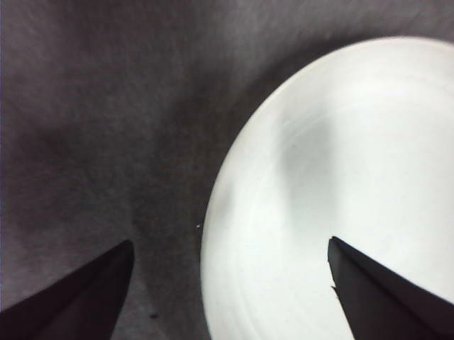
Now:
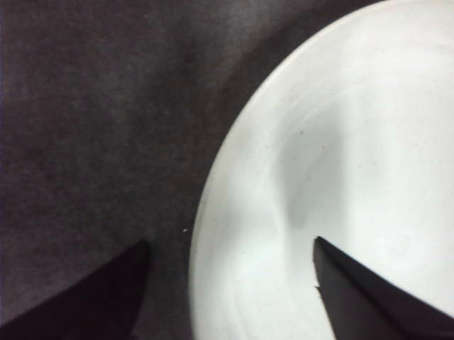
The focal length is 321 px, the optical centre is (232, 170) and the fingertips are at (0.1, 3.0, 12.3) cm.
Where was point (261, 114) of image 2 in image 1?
[258, 131]
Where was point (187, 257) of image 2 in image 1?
[199, 249]
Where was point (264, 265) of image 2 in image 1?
[265, 257]
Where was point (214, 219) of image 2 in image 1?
[221, 216]
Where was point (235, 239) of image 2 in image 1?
[239, 232]
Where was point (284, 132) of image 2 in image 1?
[279, 145]
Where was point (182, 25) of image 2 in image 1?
[197, 65]
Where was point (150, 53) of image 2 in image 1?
[173, 86]
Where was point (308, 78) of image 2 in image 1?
[296, 104]
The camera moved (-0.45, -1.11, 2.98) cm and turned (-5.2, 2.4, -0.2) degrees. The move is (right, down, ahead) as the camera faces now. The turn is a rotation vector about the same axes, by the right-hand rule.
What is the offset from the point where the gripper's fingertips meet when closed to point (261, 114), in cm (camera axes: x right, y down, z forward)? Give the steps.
In image 1: (258, 131)
Lens distortion: small
Without the rotation = (258, 131) rotated by (5.2, -2.4, 0.2) degrees = (245, 101)
Shift in x = 245 − 261 = -16 px
Pixels from centre = 245 − 232 = 13 px
Depth = (focal length × move right − pixels from centre × move ahead) / shift = (321 × (-0.45) − 13 × 2.98) / (-16) = (-144.45 − 38.74) / (-16) = -183.19 / (-16) = 11.4 cm
Right of the camera = (x − centre x) × depth / focal length = (261 − 232) × 11.4 / 321 = 1.0 cm
Down from the camera = (y − centre y) × depth / focal length = (114 − 170) × 11.4 / 321 = -2.0 cm
Offset = (right, down, depth) − fingertips = (1.0, -2.0, 11.4) − (0.1, 3.0, 12.3) = (0.9, -5.0, -0.9) cm
Between the fingers? no
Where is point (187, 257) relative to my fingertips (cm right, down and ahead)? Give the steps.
In image 1: (199, 249)
Lens distortion: small
Without the rotation = (199, 249) rotated by (5.2, -2.4, 0.2) degrees = (186, 219)
Shift in y = 219 − 257 = -38 px
Pixels from centre = 219 − 170 = 49 px
Depth = (focal length × move down − pixels from centre × move ahead) / shift = (321 × (-1.11) − 49 × 2.98) / (-38) = (-356.31 − 146.02) / (-38) = -502.33 / (-38) = 13.2 cm
Right of the camera = (x − centre x) × depth / focal length = (187 − 232) × 13.2 / 321 = -1.9 cm
Down from the camera = (y − centre y) × depth / focal length = (257 − 170) × 13.2 / 321 = 3.6 cm
Offset = (right, down, depth) − fingertips = (-1.9, 3.6, 13.2) − (0.1, 3.0, 12.3) = (-2.0, 0.6, 0.9) cm
Between the fingers? maybe
